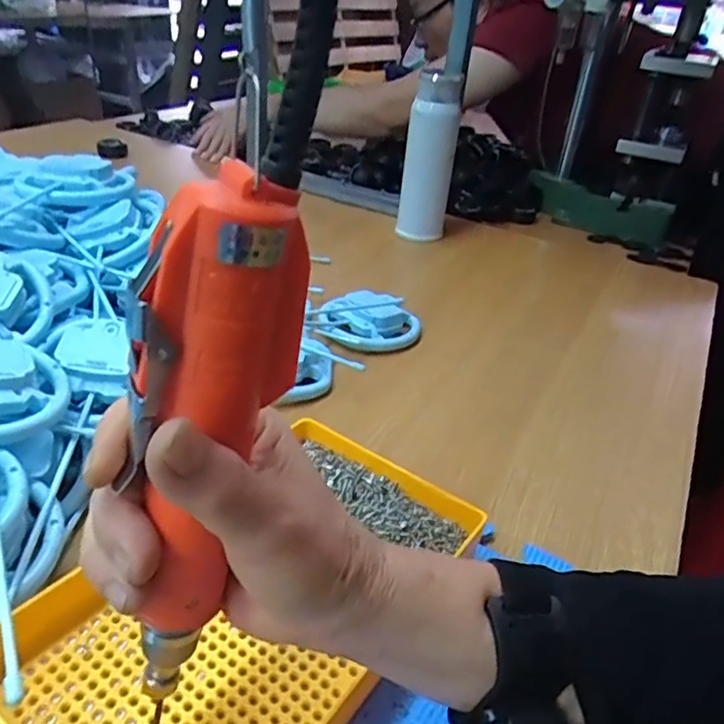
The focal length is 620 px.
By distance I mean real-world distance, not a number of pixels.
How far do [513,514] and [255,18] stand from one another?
1.238 ft

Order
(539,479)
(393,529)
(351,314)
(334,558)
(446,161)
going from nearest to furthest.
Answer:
(334,558)
(393,529)
(539,479)
(351,314)
(446,161)

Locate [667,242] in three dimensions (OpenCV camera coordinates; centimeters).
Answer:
(52.5, -20.6, 107.0)

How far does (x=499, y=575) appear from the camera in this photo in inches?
10.37

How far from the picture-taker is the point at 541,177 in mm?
1142

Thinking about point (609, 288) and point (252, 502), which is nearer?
point (252, 502)

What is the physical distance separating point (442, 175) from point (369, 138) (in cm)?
34.3

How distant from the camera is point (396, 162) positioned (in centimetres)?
112.3

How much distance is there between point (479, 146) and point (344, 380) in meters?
1.009

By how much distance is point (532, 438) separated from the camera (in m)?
0.522

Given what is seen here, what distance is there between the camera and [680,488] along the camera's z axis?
48.0 centimetres

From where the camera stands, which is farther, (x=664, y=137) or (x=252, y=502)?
(x=664, y=137)

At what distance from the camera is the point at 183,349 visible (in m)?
0.177

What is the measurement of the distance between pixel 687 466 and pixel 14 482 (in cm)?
48.5

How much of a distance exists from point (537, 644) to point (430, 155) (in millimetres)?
737

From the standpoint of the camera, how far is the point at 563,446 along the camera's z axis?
52.1cm

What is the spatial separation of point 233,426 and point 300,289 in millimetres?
48

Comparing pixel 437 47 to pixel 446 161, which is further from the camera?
pixel 437 47

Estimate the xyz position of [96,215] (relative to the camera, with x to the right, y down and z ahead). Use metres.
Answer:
(-0.245, -0.135, 0.574)

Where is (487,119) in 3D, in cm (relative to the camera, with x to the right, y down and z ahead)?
(30.8, -59.5, 153.3)

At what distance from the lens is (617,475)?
50.1 centimetres

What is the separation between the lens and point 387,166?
1.138 metres

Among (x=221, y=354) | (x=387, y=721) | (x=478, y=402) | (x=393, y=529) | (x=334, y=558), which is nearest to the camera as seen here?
(x=221, y=354)
